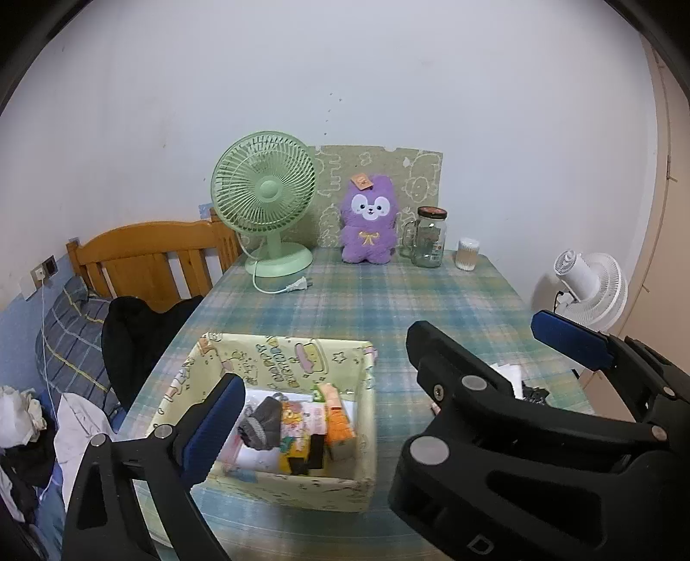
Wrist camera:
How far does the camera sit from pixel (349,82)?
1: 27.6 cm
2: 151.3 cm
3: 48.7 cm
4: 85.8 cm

3

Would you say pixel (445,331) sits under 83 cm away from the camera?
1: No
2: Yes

2

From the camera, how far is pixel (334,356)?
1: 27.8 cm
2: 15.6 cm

1

